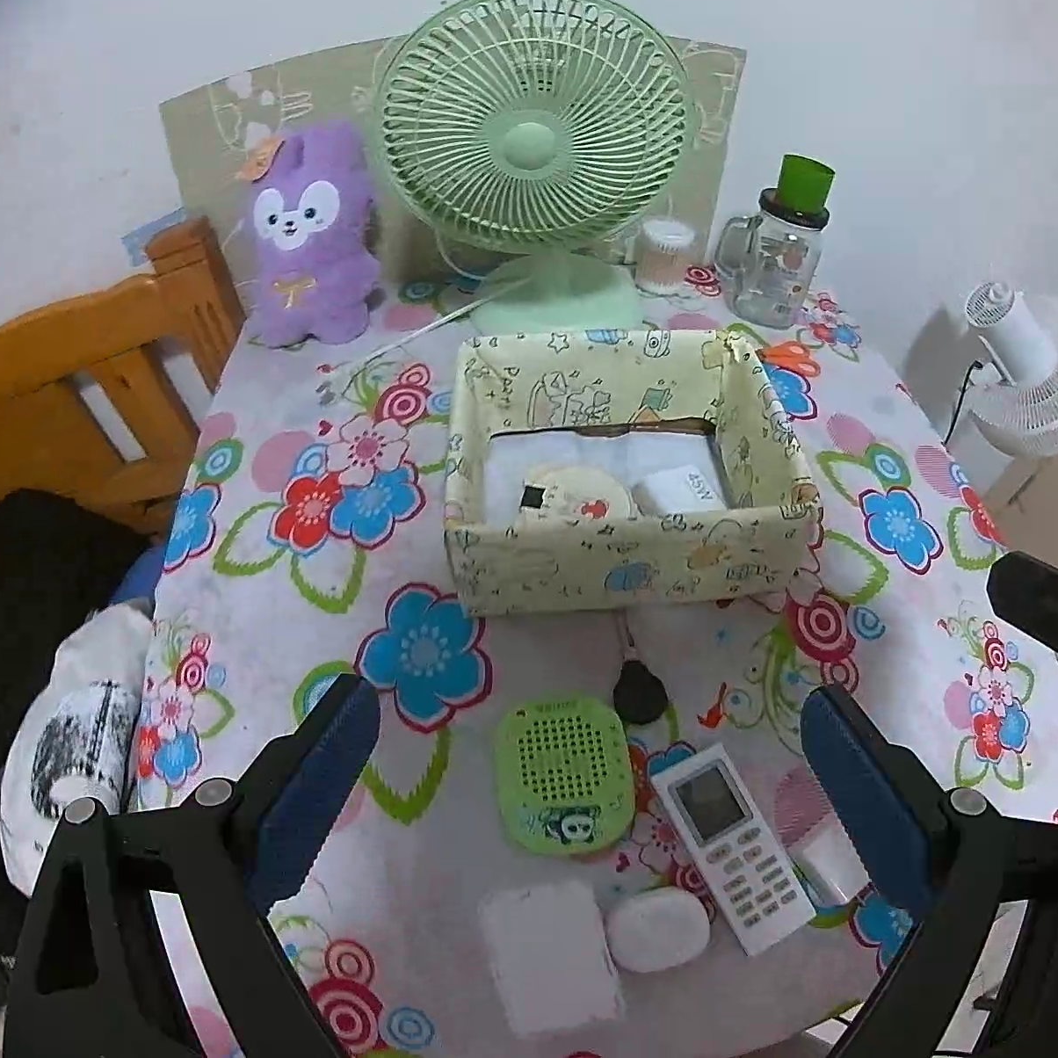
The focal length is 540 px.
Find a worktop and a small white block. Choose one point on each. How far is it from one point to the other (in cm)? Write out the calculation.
Worktop: at (274, 584), depth ≈ 32.9 cm
Small white block: at (683, 488), depth ≈ 35.1 cm
Offset across the image ≈ 28.7 cm
Depth offset = 35.1 - 32.9 = 2.2 cm
Distance = √(offset across the image² + depth offset²) = √(28.7² + 2.2²) = 28.8 cm
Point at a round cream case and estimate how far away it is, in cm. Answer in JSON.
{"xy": [582, 496], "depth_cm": 36.1}
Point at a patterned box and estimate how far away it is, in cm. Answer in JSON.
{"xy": [626, 571], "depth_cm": 28.9}
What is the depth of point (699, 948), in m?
0.212
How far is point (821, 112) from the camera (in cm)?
43.9
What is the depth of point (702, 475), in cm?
35.8
